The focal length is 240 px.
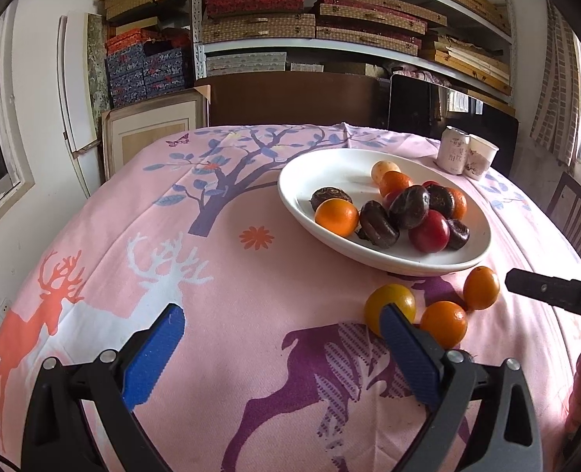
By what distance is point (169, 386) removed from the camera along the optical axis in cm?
11.6

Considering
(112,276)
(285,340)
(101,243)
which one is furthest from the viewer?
(101,243)

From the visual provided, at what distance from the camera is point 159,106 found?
926mm

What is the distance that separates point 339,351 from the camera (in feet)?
0.477

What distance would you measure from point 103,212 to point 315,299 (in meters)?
0.290

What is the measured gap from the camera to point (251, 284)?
0.186 metres

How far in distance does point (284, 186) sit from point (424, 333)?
7.47 inches

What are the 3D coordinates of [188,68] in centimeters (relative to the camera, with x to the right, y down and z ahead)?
(-51.7, -86.9, 93.4)

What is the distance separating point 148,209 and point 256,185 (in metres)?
0.144

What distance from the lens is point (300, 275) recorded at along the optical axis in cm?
19.5

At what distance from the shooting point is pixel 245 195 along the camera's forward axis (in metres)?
0.288

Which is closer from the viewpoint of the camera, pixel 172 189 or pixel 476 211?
pixel 476 211

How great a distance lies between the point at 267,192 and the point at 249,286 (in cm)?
14.3

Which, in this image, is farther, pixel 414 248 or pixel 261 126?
pixel 261 126

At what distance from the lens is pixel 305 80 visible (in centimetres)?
95.4

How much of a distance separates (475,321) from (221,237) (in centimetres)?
25.1

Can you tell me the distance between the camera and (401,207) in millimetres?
187

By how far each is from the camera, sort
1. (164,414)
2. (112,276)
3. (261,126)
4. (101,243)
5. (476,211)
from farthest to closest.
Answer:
(261,126) > (476,211) > (101,243) > (112,276) > (164,414)

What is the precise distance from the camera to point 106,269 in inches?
7.08

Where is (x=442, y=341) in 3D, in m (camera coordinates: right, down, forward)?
(0.100, 0.068, 0.123)

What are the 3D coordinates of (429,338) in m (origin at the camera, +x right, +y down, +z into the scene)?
(0.055, 0.040, 0.076)

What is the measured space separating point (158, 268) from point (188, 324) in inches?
2.68
